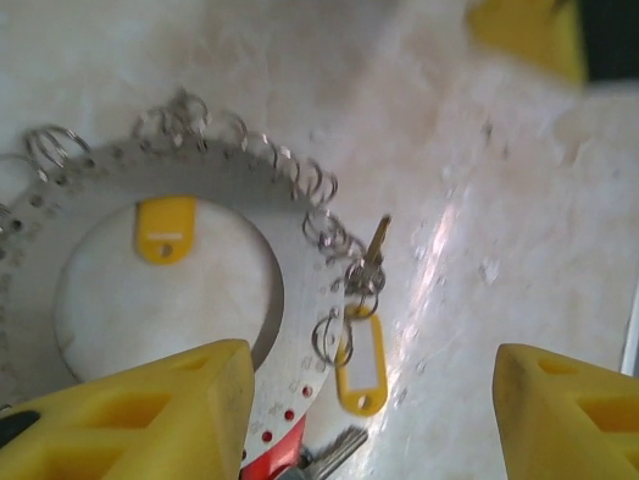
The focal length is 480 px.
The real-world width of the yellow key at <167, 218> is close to 2 cm.
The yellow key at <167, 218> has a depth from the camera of 20 cm.
